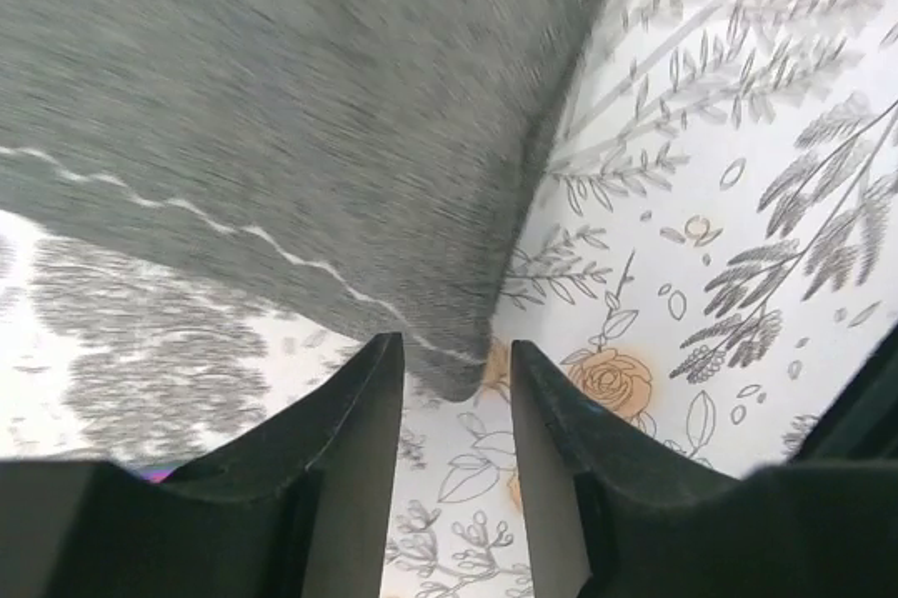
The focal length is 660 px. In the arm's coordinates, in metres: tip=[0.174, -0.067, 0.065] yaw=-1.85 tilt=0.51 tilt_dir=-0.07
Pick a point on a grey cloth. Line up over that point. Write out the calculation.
Grey cloth: at (315, 57)
Where the gripper would land: (473, 279)
Offset right in the image ≈ -0.042 m
Offset up in the image ≈ 0.062 m
Image right, in the arm's axes = (cos(yaw), sin(yaw)) = (cos(-1.85), sin(-1.85)) = (-0.276, -0.961)
Image up, in the arm's axes = (-sin(yaw), cos(yaw)) = (0.961, -0.276)
Move = offset right * image right + offset up * image up = -0.042 * (-0.276, -0.961) + 0.062 * (0.961, -0.276) = (0.071, 0.023) m
Goal = tip + move = (0.174, -0.067) + (0.071, 0.023) = (0.245, -0.044) m
Distance to move = sqrt(0.071^2 + 0.023^2) = 0.075 m
Lined up to begin with (within 0.02 m)? 0.075 >= 0.02, so no
